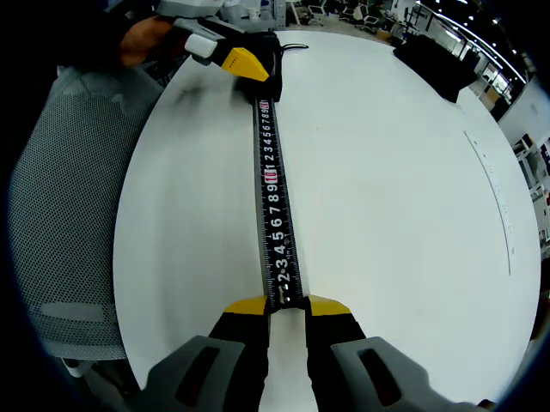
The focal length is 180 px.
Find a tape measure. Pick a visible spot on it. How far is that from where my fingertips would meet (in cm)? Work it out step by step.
Where the fingertips would meet: at (287, 294), depth ≈ 12.5 cm
Tape measure: at (276, 231), depth ≈ 12.8 cm
Ahead = object depth - fingertip depth = 12.8 - 12.5 = 0.3 cm
Right of the fingertips ≈ -0.8 cm
Down from the fingertips ≈ -4.7 cm
Distance = √(ahead² + right² + down²) = √(0.3² + (-0.8)² + (-4.7)²) = 4.8 cm
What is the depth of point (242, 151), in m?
0.170
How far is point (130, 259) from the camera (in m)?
0.132
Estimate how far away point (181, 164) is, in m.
0.168
